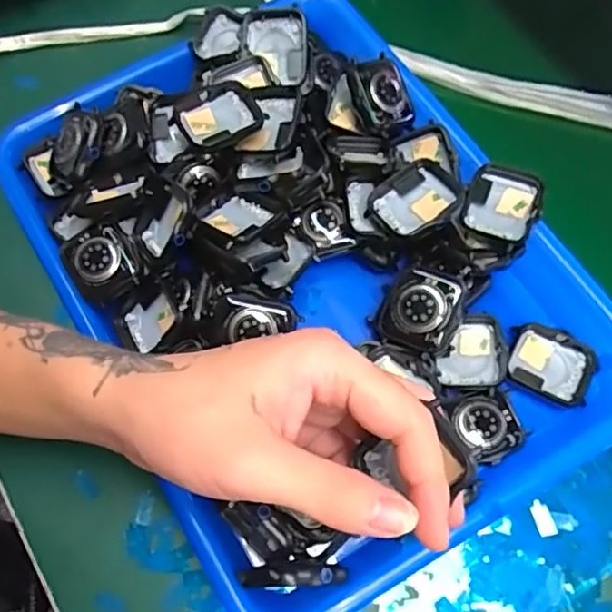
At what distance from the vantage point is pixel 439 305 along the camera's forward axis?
1.039ft

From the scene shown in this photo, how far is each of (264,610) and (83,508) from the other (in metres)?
0.111

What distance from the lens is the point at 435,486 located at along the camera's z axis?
0.664 feet

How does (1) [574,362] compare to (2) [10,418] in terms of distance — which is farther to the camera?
(1) [574,362]

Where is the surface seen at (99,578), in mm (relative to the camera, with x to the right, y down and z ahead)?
(-108, 143, 287)

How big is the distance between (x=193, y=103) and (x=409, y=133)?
0.414 ft

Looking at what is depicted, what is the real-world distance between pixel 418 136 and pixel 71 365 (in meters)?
0.244

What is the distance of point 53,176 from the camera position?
34.6 cm

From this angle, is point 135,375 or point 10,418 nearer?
point 135,375

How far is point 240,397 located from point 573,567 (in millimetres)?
210

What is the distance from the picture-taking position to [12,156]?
0.340 metres

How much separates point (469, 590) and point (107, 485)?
19.4 centimetres

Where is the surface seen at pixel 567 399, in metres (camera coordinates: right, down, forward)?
(0.137, 0.051, 0.330)

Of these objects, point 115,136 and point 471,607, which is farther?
point 115,136

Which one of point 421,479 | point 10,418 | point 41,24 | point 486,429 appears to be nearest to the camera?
point 421,479

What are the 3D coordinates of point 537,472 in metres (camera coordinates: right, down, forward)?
(0.110, 0.082, 0.295)

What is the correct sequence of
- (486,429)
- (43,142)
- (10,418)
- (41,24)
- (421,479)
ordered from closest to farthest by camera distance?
(421,479) → (10,418) → (486,429) → (43,142) → (41,24)

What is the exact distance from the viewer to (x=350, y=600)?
0.267 metres

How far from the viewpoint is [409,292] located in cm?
32.1

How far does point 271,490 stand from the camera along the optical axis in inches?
7.59

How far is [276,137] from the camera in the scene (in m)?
0.334

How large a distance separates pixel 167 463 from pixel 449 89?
333 millimetres

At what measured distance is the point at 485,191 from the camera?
34.9cm
